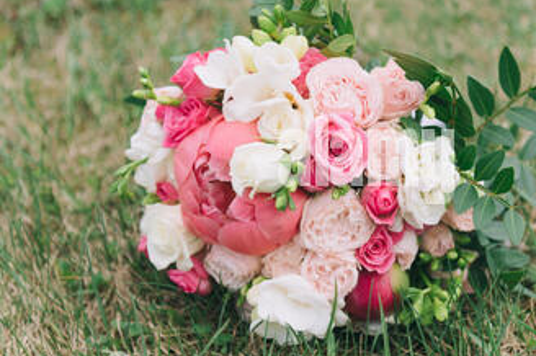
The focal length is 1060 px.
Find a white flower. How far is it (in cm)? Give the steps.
Location: (291, 309)
Edge pixels: (247, 301), (347, 319)
Apparent size = sqrt((347 - 247)^2 + (319 - 301)^2) = 102 px
Actual size ≈ 7.4 cm
Distance from the camera = focal length * actual size / apparent size = 1060 * 7.4 / 102 = 76.9 cm
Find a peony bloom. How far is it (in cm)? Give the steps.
Location: (223, 200)
Edge pixels: (188, 136), (268, 250)
Apparent size = sqrt((268 - 188)^2 + (250 - 136)^2) = 139 px
Actual size ≈ 10.1 cm
Distance from the camera = focal length * actual size / apparent size = 1060 * 10.1 / 139 = 77.0 cm
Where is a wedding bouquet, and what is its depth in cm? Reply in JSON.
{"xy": [332, 172], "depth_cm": 74.2}
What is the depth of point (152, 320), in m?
0.867
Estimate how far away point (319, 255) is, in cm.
77.4
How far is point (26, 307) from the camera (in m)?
0.857
